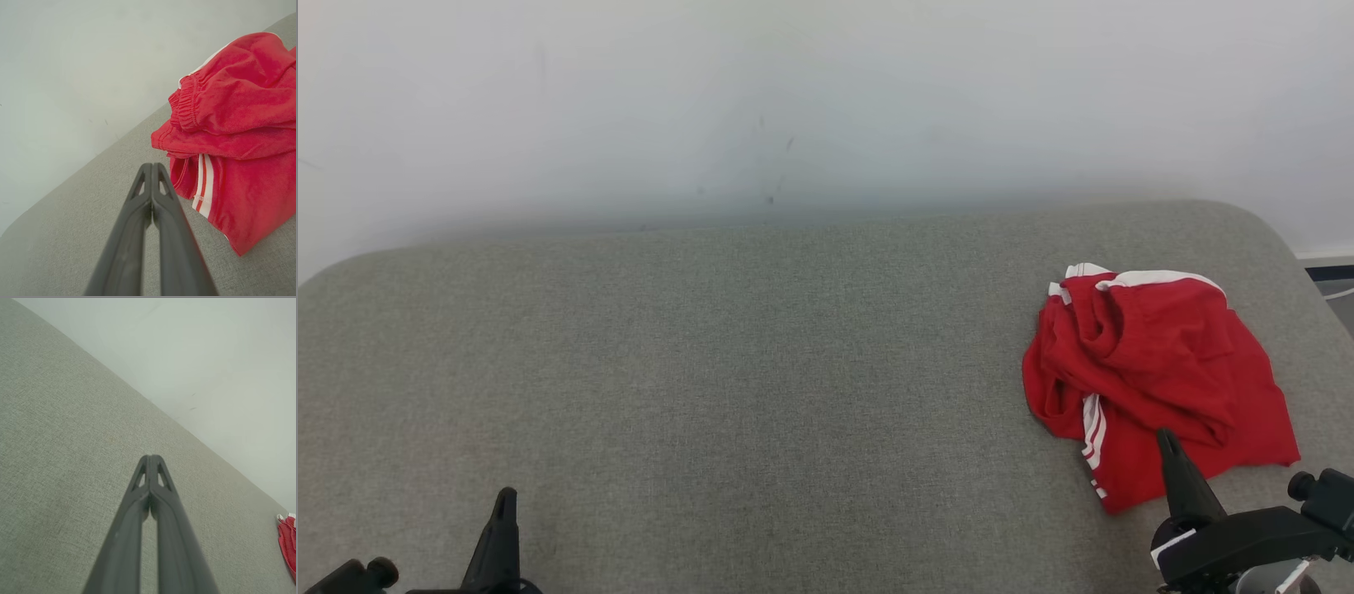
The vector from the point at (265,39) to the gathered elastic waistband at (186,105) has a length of 11 centimeters.
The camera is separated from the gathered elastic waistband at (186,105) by 18 centimeters.
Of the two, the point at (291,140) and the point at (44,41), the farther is the point at (44,41).
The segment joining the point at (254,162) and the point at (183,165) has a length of 7 centimeters.
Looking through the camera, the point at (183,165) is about 21 centimeters away.
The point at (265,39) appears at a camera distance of 19 centimeters.
